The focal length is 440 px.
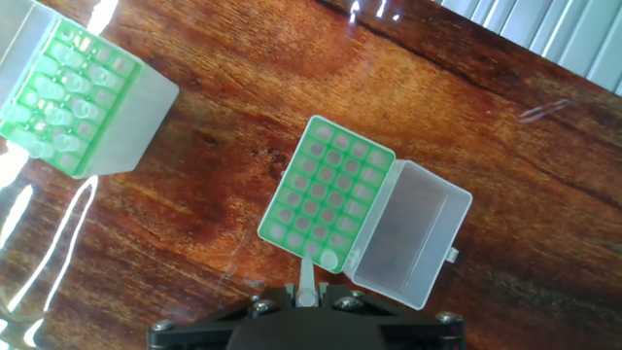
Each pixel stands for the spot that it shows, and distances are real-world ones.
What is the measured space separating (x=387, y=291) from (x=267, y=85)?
0.278m

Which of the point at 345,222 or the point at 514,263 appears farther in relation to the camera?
the point at 514,263

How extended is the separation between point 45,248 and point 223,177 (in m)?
0.231

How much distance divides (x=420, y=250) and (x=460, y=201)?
2.82 inches

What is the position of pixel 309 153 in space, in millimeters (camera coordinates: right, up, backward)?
(-4, 16, -396)

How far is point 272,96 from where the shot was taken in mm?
528

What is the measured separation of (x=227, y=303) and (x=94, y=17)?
0.378m

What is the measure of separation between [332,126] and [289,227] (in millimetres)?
99

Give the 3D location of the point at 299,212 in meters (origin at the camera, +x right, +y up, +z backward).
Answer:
(-0.013, -0.037, -0.396)

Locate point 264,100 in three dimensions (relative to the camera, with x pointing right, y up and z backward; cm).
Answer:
(-5.9, 8.5, -52.8)

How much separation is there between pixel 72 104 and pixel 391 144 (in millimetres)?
337

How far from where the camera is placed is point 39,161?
531 mm

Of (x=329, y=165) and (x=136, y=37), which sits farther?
(x=136, y=37)

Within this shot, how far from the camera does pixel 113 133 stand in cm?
41.6

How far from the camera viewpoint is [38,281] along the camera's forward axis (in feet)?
1.746

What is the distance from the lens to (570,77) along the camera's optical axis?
525 millimetres

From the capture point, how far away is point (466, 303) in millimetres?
528

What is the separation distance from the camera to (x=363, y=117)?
1.728 feet

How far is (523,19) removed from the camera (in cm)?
52.6

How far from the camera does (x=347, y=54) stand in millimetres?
526

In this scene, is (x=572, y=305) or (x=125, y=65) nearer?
(x=125, y=65)
